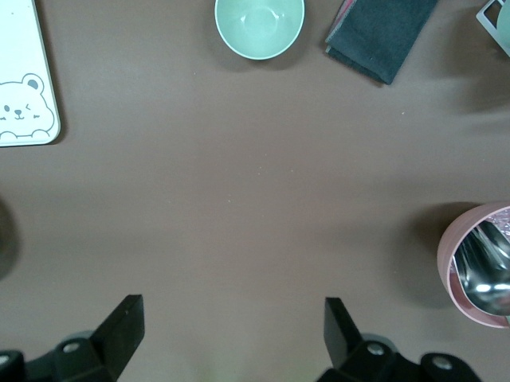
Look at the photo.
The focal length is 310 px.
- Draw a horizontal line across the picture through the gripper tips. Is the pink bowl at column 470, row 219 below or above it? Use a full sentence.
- The pink bowl at column 470, row 219 appears above the gripper tips in the picture.
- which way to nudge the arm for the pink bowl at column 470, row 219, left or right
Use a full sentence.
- To line up with the pink bowl at column 470, row 219, the gripper must shift right.
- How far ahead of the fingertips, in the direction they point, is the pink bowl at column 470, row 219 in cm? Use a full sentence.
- Along the tool axis, the pink bowl at column 470, row 219 sits beyond the tool tip by 27.7 cm.
